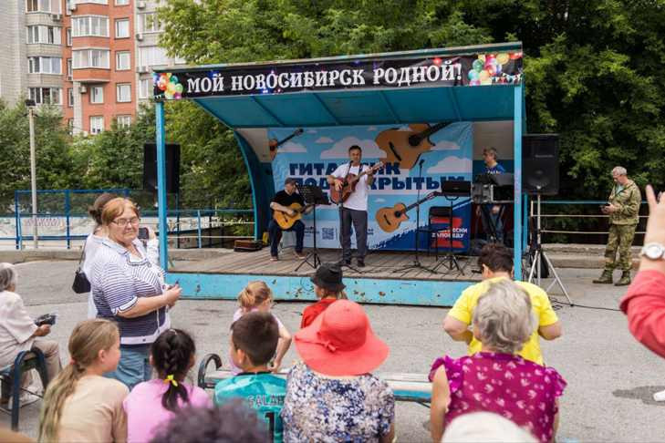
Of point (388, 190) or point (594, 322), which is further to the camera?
point (388, 190)

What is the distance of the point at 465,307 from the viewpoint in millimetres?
3570

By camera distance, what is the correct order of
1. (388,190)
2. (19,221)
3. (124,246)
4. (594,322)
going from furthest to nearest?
(19,221) > (388,190) > (594,322) > (124,246)

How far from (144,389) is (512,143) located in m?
9.61

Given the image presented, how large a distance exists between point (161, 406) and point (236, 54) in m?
13.0

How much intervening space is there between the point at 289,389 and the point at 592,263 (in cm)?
1074

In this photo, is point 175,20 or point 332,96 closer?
point 332,96

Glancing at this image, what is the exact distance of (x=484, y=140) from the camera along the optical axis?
1159cm

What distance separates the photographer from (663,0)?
44.5 feet

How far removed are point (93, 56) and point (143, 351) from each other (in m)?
47.0

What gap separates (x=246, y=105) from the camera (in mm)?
11336

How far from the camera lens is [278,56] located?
15406 millimetres

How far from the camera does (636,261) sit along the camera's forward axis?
11898 mm

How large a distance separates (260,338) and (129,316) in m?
1.08

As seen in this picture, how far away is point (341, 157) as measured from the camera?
12.0 m

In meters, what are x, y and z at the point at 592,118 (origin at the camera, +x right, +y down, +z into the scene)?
(5.69, -2.27, 14.88)

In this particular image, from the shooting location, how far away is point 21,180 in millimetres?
30016

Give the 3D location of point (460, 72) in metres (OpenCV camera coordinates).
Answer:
(1.50, -1.75, 7.95)

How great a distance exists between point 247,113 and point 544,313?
892cm

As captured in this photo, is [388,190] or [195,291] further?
[388,190]

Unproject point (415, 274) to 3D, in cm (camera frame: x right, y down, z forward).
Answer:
(112, 72, 913)

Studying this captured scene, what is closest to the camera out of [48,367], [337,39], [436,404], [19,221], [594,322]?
[436,404]

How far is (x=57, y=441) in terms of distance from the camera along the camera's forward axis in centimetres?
281
